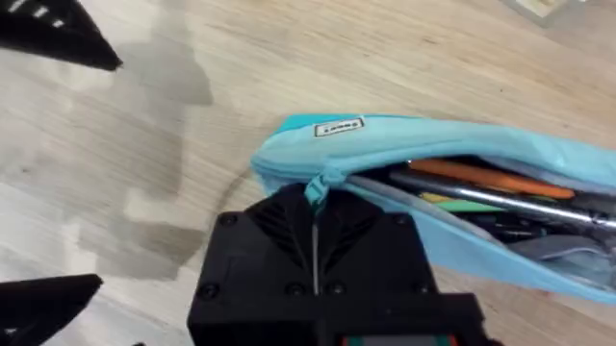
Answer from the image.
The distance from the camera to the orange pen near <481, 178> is 22.3 cm.
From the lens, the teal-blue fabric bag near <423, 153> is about 19.3 cm away.
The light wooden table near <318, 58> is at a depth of 27.7 cm.
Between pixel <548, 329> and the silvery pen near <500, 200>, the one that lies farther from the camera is pixel <548, 329>.
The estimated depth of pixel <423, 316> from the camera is 10.2 cm.
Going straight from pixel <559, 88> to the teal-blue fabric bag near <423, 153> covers 15.6 cm.
